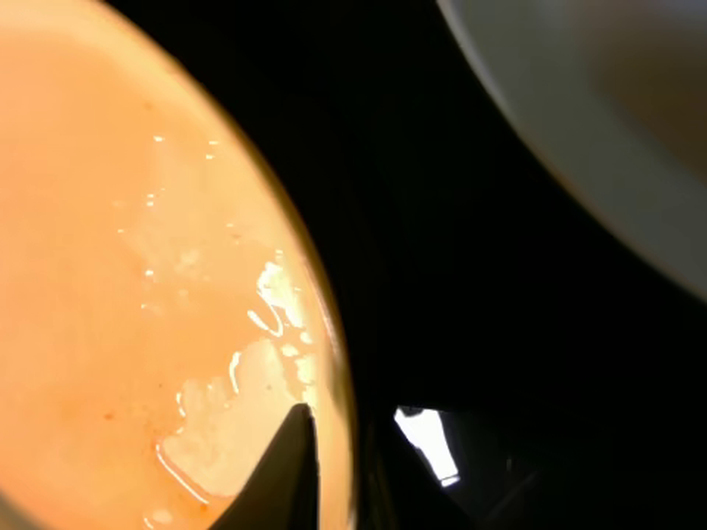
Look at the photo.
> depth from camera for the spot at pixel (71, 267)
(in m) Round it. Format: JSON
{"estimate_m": 0.12}
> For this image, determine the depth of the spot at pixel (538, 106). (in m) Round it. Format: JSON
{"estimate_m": 0.08}
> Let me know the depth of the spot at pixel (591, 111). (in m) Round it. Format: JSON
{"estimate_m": 0.08}
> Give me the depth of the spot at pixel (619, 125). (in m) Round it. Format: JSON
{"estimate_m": 0.08}
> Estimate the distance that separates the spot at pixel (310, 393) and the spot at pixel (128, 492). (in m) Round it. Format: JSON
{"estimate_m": 0.08}
